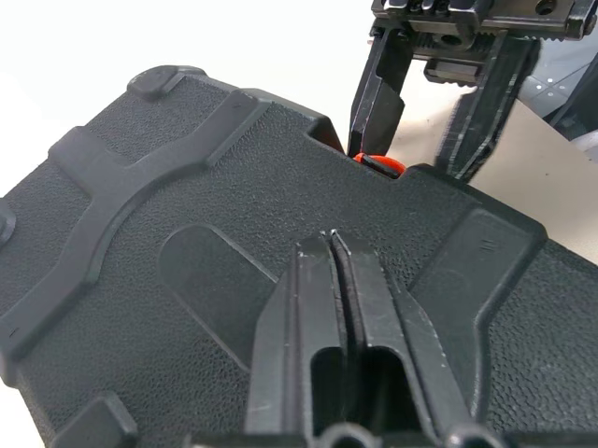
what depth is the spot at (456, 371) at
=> Approximately 95 millimeters.
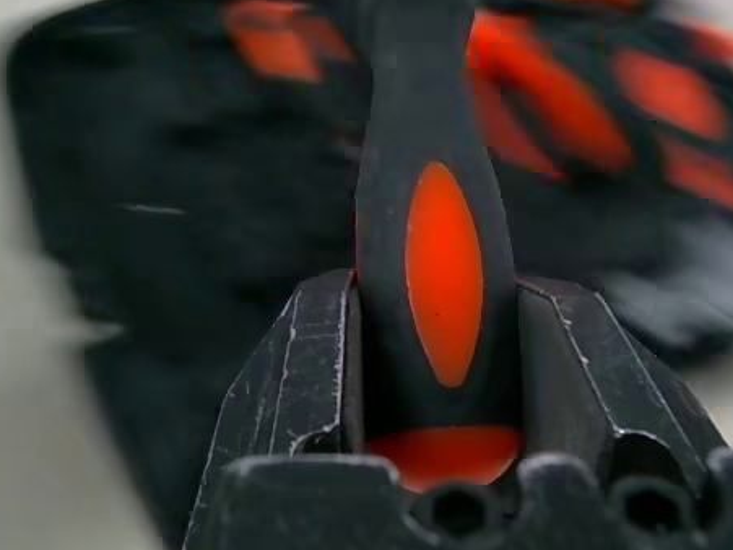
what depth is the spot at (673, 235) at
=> Approximately 232 millimeters.
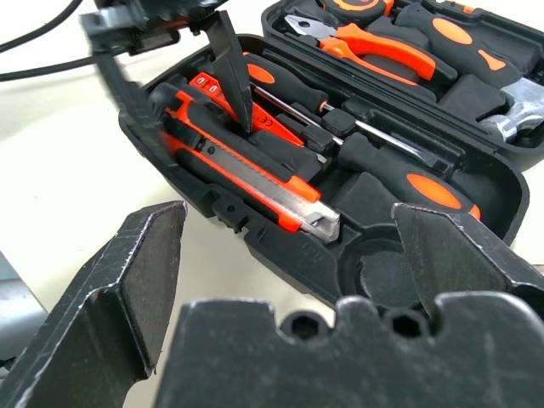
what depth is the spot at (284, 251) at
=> Approximately 178 millimeters.
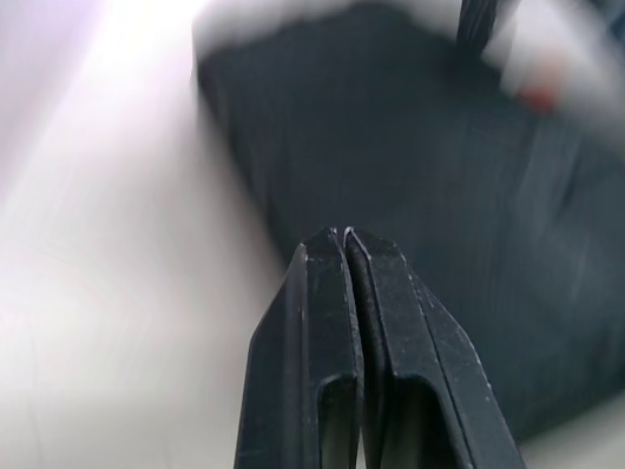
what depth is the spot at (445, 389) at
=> Approximately 59 millimeters.
